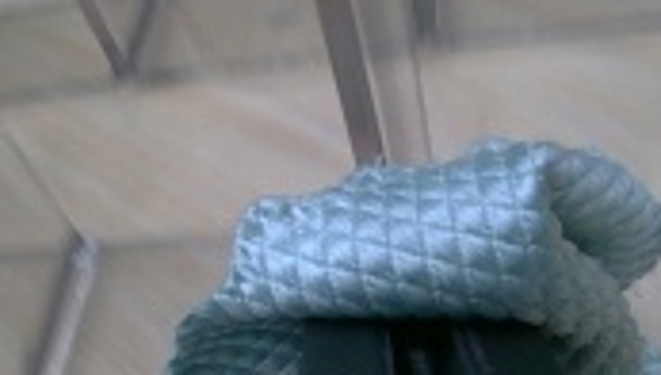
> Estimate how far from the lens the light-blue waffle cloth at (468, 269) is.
Roughly 87 mm.
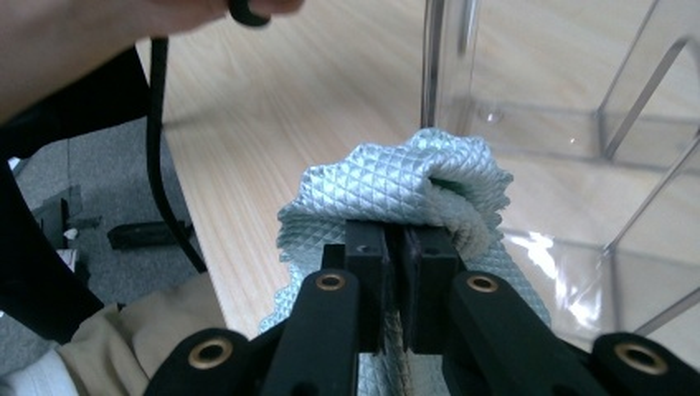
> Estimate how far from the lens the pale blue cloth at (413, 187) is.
Roughly 85 mm.
